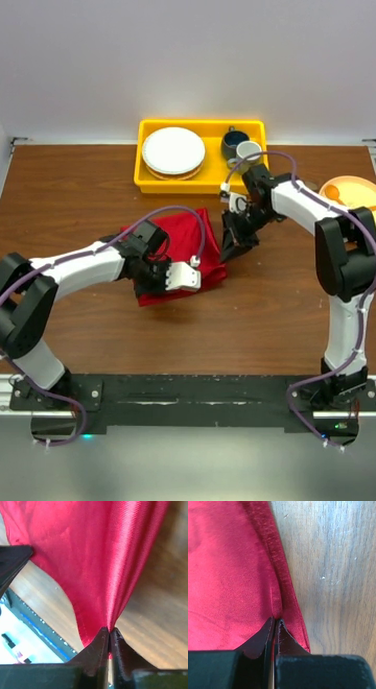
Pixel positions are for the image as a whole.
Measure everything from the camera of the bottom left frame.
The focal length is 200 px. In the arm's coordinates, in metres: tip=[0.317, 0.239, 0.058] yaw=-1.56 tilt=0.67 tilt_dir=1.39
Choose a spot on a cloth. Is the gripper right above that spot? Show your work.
Cloth: pixel (98, 548)
Spot straight below the gripper: (143, 596)
Gap right in the image ≈ -0.047 m
Gap up in the image ≈ 0.035 m
Image right, in the arm's axes = (cos(yaw), sin(yaw)) = (cos(-1.56), sin(-1.56)) = (0.011, -1.000)
Image up, in the arm's axes = (-sin(yaw), cos(yaw)) = (1.000, 0.011)
Move = gap right · image right + gap up · image up = -0.047 · (0.011, -1.000) + 0.035 · (1.000, 0.011) = (0.034, 0.047) m
Target = tip + move = (0.317, 0.239) + (0.034, 0.047) = (0.351, 0.286) m
Distance to move = √(0.034² + 0.047²) = 0.058 m
Lined up (within 0.02 m)? 0.058 ≥ 0.02, so no
